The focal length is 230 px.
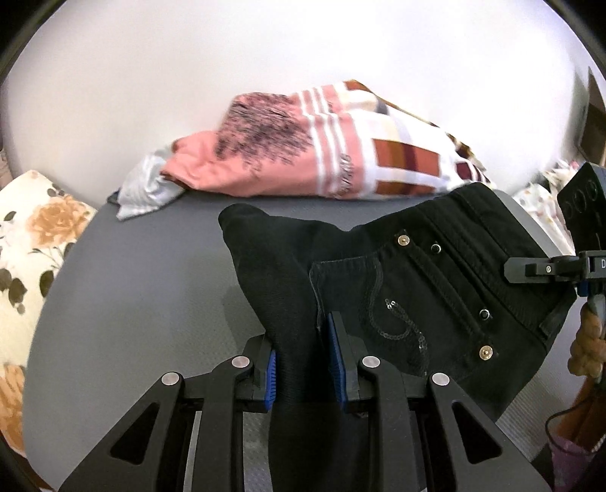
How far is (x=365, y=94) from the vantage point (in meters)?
0.373

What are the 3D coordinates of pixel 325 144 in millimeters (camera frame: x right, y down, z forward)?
(34, -175, 334)

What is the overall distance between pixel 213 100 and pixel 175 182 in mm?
196

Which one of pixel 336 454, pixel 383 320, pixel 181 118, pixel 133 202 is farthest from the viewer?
pixel 181 118

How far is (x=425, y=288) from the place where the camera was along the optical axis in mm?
152

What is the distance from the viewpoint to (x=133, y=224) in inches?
13.16

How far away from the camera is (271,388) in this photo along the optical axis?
74mm

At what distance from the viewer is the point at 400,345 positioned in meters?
0.131

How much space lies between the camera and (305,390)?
10.1cm

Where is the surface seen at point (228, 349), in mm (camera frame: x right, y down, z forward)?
(-74, 91, 206)

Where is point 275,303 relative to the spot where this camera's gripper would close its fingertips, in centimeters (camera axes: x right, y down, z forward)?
(-1.4, -1.0, -1.5)

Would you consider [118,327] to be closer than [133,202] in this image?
Yes

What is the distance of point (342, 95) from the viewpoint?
373 millimetres

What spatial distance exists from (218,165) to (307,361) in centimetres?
34.4

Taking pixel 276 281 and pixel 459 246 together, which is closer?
pixel 276 281

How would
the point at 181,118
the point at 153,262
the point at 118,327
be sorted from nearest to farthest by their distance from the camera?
the point at 118,327
the point at 153,262
the point at 181,118

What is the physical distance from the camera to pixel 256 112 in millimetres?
346

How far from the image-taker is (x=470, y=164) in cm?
44.2

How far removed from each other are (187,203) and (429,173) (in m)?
0.456

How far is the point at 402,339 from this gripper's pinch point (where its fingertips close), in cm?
6.7

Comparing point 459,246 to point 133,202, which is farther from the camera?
point 133,202

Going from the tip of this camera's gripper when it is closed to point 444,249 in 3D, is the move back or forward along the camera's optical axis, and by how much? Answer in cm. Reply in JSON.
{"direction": "forward", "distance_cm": 3.2}

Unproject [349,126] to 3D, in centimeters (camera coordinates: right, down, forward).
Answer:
(7.4, -21.3, 33.7)

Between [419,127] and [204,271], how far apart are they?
46.7 centimetres

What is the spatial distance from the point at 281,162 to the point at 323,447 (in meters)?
0.342

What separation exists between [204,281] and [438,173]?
1.492ft

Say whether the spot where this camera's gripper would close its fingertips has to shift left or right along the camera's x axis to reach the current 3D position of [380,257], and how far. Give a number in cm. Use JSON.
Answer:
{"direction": "right", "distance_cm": 5.9}
